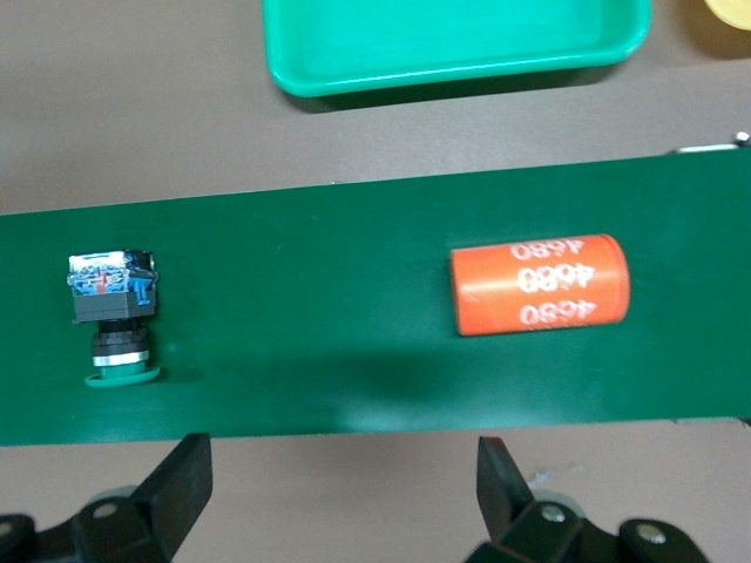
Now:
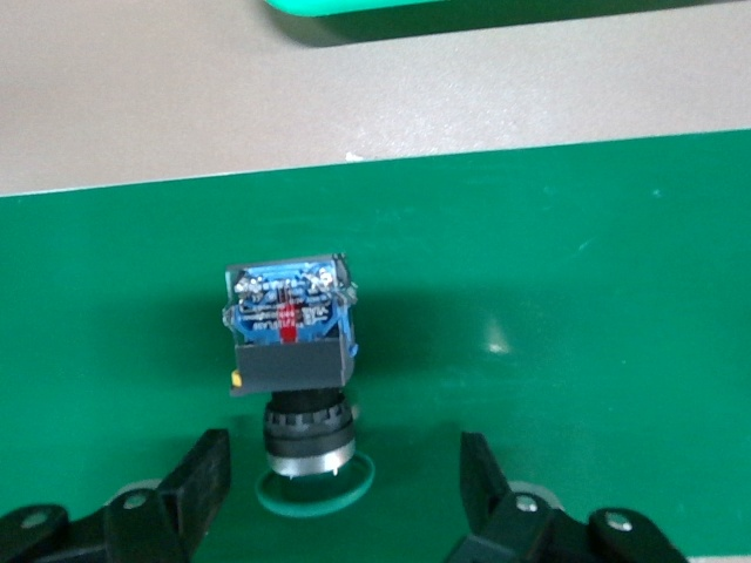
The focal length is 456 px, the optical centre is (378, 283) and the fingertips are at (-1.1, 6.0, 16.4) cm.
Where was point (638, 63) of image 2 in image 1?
[520, 123]
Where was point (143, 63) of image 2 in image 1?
[202, 123]
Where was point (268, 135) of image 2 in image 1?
[281, 169]
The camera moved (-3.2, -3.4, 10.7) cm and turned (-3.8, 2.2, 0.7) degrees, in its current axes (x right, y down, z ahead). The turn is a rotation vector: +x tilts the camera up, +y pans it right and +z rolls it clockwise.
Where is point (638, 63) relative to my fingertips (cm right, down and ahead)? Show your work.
Same point in image 1: (520, 123)
Lens distortion: small
Without the rotation = (520, 123) rotated by (3.8, -2.2, -0.7) degrees = (502, 89)
Disparity in x = 502 - 638 = -136 px
Pixels from centre = 502 - 378 = 124 px
Depth = (focal length · move right - pixels from centre · move ahead) / disparity = (456 · (-3.2) - 124 · 10.7) / (-136) = (-1459.2 - 1326.8) / (-136) = -2786 / (-136) = 20.5 cm
Right of the camera ≈ 11.9 cm
Down from the camera ≈ -10.0 cm
From the fingertips = (right, down, depth) - fingertips = (11.9, -10.0, 20.5) - (-1.1, 6.0, 16.4) = (13.0, -16.0, 4.1) cm
Between the fingers? no
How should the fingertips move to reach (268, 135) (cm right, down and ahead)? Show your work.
Same point in image 1: (281, 169)
Lens distortion: small
Without the rotation = (281, 169) rotated by (3.8, -2.2, -0.7) degrees = (259, 136)
Disparity in x = 259 - 268 = -9 px, too small to triangulate
Depth ≈ 22.1 cm
Right of the camera = (x - centre x) · depth / focal length = (268 - 378) · 22.1 / 456 = -5.3 cm
Down from the camera = (y - centre y) · depth / focal length = (135 - 283) · 22.1 / 456 = -7.2 cm
From the fingertips = (right, down, depth) - fingertips = (-5.3, -7.2, 22.1) - (-1.1, 6.0, 16.4) = (-4.2, -13.2, 5.7) cm
Between the fingers? no
